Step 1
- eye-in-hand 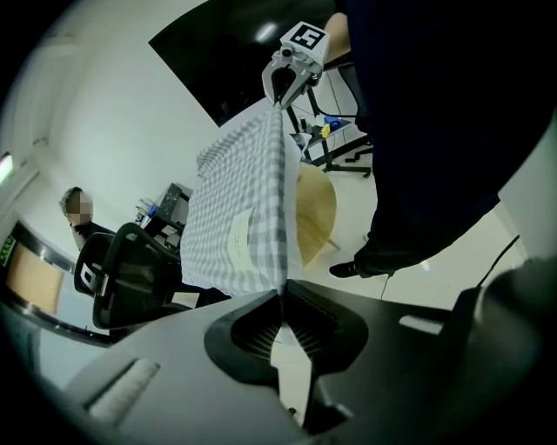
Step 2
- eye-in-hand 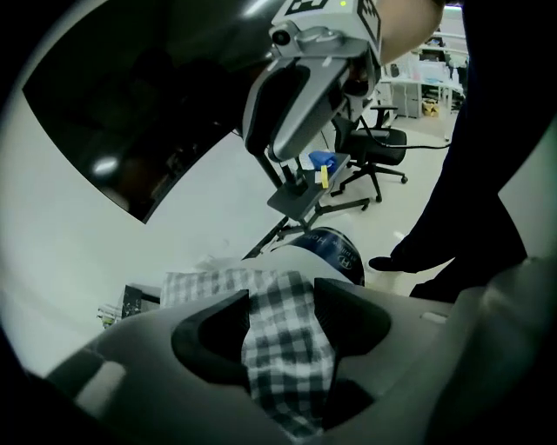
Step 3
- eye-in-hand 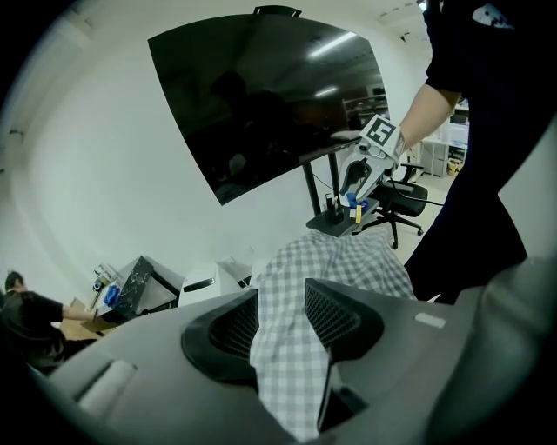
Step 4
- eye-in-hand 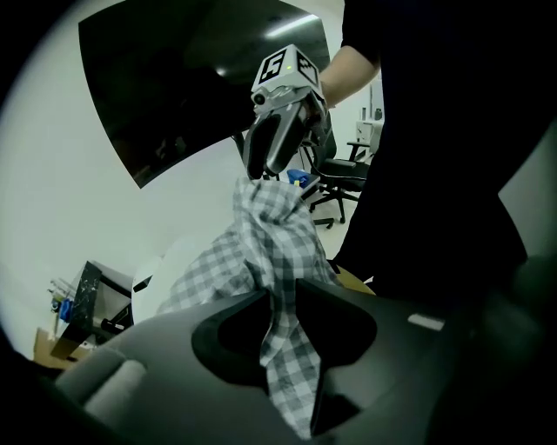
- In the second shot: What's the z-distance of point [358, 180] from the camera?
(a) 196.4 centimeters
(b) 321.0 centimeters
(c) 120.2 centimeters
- c
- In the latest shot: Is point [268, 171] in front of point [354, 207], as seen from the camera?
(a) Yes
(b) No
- a
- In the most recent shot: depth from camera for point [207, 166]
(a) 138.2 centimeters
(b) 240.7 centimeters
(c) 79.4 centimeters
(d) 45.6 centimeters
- c
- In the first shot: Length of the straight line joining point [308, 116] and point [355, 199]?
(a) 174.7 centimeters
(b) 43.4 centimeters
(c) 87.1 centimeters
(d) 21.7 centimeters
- c
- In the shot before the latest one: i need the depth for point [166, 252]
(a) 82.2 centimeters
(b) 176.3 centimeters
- a
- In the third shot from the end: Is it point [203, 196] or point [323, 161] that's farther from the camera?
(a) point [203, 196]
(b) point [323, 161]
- a
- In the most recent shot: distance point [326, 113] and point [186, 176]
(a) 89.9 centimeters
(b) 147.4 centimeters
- a
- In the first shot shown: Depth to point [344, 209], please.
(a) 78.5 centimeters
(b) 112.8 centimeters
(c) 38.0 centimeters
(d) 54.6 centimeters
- b
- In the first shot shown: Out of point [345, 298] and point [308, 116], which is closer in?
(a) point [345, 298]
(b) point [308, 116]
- a
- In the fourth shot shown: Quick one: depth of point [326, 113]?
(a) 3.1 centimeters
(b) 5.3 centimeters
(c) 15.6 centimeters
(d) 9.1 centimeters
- c
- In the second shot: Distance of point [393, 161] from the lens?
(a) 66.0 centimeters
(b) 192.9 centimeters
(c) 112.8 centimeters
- a
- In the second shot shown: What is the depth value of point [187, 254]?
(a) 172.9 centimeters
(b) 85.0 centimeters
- b
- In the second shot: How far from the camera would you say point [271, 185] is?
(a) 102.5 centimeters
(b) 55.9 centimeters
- a
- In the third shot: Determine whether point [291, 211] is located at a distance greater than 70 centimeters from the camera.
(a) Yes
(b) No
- a
